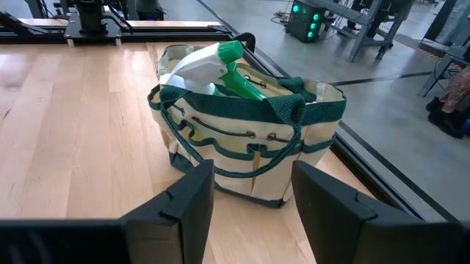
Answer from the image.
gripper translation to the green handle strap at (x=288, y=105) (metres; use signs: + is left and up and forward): -0.034, +0.006, +0.101
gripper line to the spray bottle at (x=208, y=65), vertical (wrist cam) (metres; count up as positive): +0.037
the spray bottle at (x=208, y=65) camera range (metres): 0.212
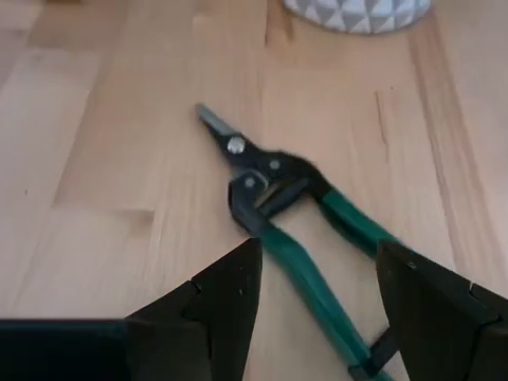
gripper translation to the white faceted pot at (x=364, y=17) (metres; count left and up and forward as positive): -0.037, +0.086, +0.137
